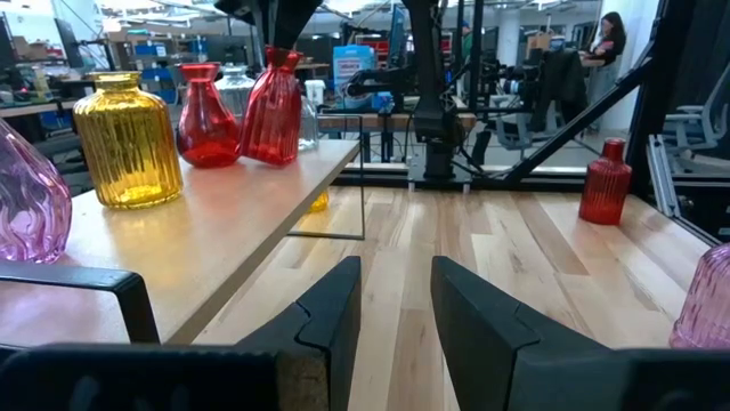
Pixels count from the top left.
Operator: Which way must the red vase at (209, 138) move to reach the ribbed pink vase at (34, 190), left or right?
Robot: left
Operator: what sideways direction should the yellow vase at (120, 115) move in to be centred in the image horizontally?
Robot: right
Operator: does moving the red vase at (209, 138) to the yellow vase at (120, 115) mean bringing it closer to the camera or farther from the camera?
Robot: closer
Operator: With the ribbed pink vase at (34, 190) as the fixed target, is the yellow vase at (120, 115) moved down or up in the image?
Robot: down
